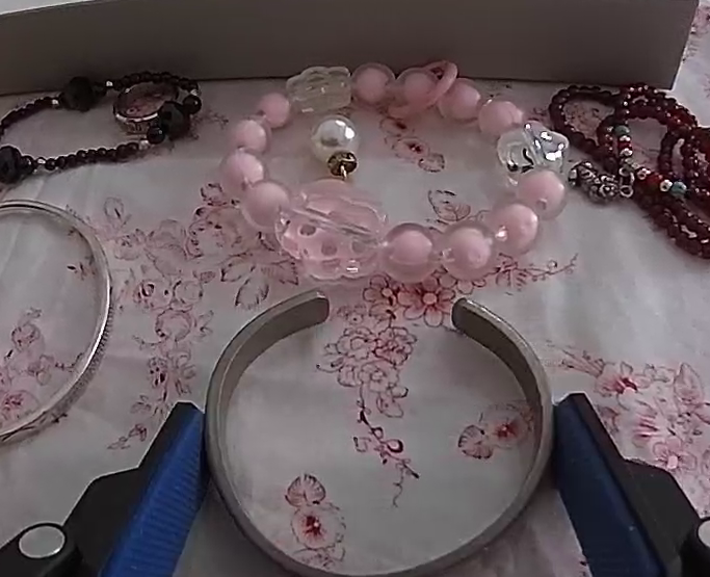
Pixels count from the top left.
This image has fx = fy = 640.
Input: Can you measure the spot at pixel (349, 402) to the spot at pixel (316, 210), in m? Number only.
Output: 0.050
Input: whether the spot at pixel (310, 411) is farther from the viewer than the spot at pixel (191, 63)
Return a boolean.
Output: false
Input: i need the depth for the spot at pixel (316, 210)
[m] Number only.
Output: 0.155
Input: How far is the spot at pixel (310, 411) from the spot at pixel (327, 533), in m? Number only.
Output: 0.026
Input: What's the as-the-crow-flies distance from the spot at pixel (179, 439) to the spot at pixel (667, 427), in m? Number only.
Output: 0.097
